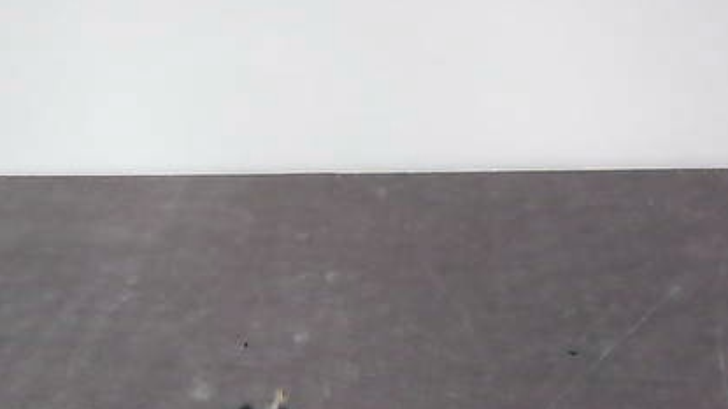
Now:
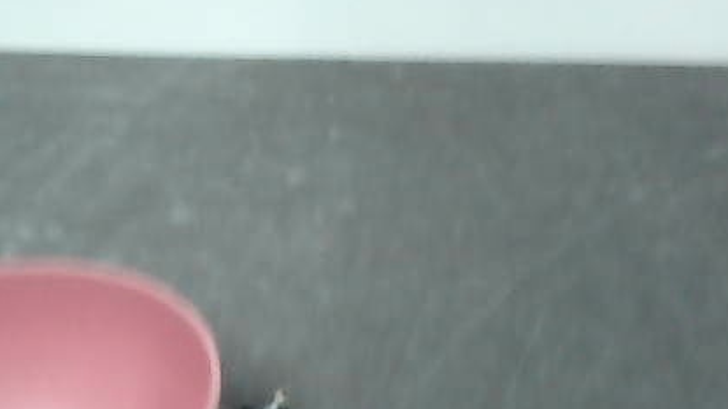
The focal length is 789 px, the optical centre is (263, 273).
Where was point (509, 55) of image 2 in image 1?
[483, 162]
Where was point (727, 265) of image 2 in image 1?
out of view
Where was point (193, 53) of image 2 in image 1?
[188, 170]
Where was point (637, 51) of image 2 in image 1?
[600, 155]
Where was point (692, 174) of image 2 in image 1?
[655, 316]
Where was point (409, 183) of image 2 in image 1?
[404, 338]
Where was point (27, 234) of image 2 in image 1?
out of view
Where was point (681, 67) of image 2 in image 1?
[641, 172]
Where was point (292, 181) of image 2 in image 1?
[298, 341]
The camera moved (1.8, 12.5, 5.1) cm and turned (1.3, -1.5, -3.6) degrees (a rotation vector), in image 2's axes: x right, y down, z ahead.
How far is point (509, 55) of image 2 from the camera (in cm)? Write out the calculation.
Same point in image 1: (483, 162)
Lens distortion: small
With the camera's turn undone = (483, 162) rotated by (-1.3, 1.5, 3.6) degrees = (511, 194)
Disparity in y = 194 − 55 = 139 px
Pixels from centre = 194 − 273 = -79 px
Depth = (focal length × move down − pixels from centre × move ahead) / disparity = (789 × 12.5 − (-79) × 5.1) / 139 = (9862.5 − (-402.9)) / 139 = 10265.4 / 139 = 73.9 cm
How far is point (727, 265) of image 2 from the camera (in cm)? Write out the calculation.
Same point in image 1: out of view, so can't triangulate
Depth by eye ≈ 41.1 cm
